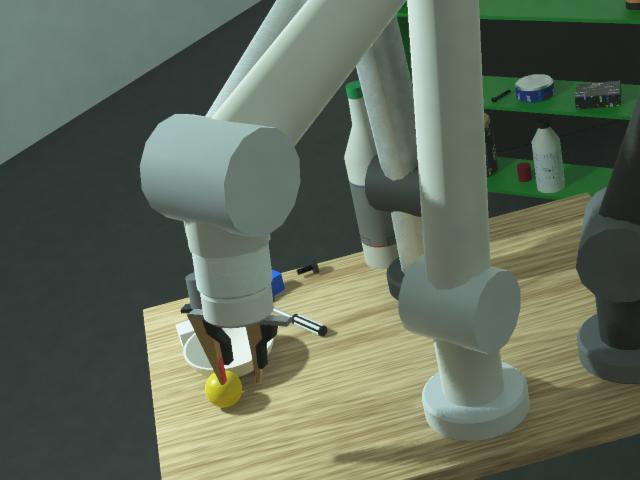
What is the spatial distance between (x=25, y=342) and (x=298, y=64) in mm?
2541

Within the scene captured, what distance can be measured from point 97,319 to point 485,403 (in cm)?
220.0

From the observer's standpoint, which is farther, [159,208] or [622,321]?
[622,321]

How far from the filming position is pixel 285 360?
180.6cm

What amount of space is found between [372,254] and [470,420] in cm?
48.1

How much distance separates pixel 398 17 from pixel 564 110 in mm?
433

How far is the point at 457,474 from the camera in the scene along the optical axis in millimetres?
1537

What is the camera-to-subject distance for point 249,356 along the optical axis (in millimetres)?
1826

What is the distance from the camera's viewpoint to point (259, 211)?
115.2cm

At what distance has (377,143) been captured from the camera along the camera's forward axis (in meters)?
1.770

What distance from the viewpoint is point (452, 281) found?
4.884 feet

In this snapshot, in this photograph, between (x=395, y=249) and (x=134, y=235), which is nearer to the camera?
(x=395, y=249)

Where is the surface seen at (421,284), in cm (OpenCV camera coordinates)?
(12.3, 5.4, 151.9)

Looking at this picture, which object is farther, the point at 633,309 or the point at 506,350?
the point at 506,350

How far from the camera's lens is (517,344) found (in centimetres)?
172.8

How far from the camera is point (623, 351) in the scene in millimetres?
1608

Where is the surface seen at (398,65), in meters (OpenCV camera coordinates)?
(0.107, -0.237, 1.697)

